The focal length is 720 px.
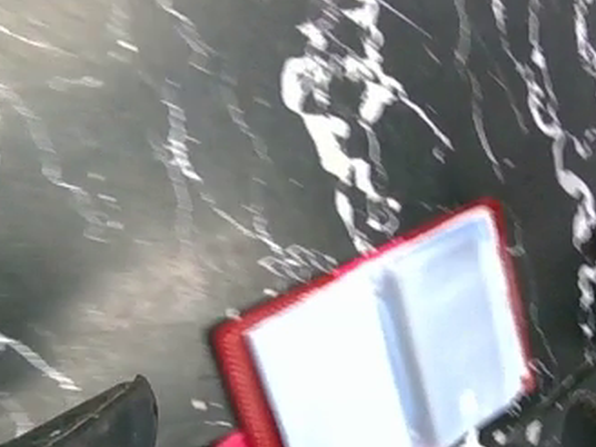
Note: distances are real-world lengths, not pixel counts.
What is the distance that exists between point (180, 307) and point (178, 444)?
0.050m

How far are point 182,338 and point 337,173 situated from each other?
0.092m

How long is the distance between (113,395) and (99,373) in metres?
0.117

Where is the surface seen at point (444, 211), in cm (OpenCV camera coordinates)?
(6.8, -0.5, 33.0)

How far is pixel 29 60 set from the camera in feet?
0.759

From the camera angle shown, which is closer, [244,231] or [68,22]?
[68,22]

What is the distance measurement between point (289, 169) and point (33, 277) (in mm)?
103

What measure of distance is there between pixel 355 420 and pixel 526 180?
0.517 ft

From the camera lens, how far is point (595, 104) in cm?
39.5

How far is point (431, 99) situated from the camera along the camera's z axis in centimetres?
32.5

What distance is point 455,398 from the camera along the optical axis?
32.1 centimetres

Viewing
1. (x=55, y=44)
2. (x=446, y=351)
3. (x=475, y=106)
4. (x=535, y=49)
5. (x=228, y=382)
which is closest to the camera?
(x=55, y=44)

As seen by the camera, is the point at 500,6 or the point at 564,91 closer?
the point at 500,6

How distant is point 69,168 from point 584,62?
283 millimetres

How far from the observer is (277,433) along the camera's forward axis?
27.4 cm

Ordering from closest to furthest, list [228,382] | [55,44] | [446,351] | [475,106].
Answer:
[55,44], [228,382], [446,351], [475,106]

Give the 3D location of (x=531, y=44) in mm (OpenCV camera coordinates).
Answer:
(118, -90, 362)

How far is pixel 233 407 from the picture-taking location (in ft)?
0.887

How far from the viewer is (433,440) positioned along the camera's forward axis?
0.314m

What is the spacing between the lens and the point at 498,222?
35.0 cm

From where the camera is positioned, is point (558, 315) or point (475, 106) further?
point (558, 315)

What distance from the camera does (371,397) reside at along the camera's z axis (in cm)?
29.5

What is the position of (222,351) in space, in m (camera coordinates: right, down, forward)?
(-0.028, 0.048, 0.265)
